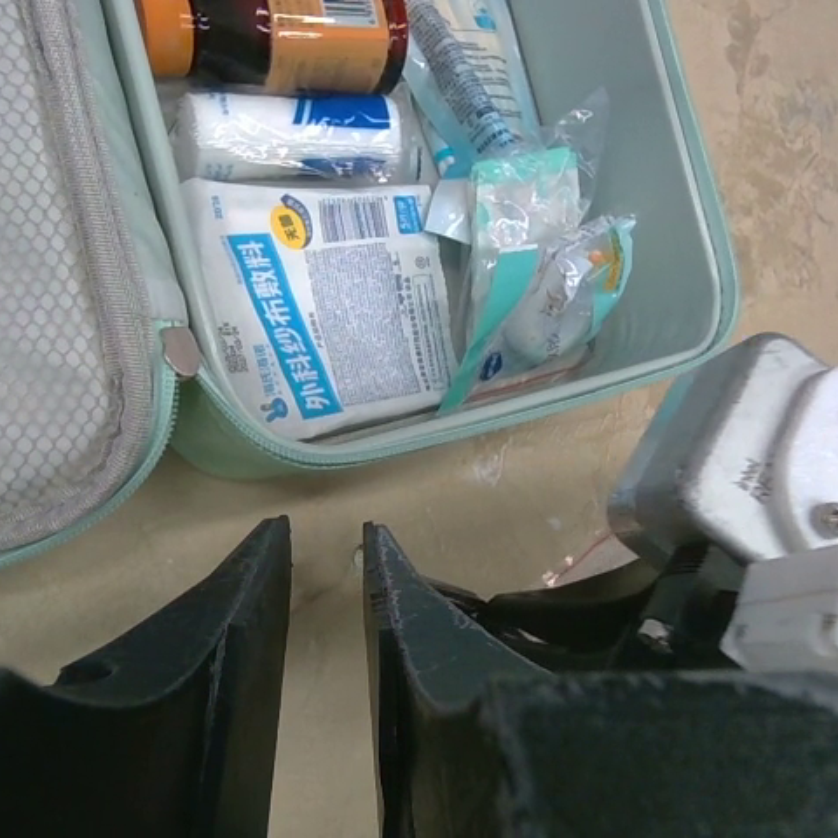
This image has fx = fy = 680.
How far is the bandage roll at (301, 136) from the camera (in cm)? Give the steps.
Actual size ~ 3.0 cm
Edges: (300, 182), (302, 99)
Apparent size = sqrt((302 - 300)**2 + (182 - 99)**2) = 83 px
Depth = focal length * actual size / apparent size = 680 * 3.0 / 83 = 24.6 cm
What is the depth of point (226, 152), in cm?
24.0
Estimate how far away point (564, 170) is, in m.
0.29
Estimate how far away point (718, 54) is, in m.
0.43
